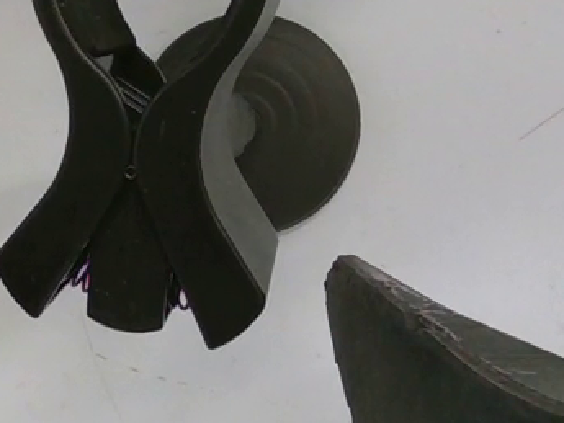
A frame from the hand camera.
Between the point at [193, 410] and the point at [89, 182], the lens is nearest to the point at [89, 182].
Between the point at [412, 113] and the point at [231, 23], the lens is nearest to the point at [231, 23].
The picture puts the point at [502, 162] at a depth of 357 mm.
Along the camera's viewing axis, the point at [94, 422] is 379 mm out.
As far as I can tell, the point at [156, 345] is 372 mm from the camera.
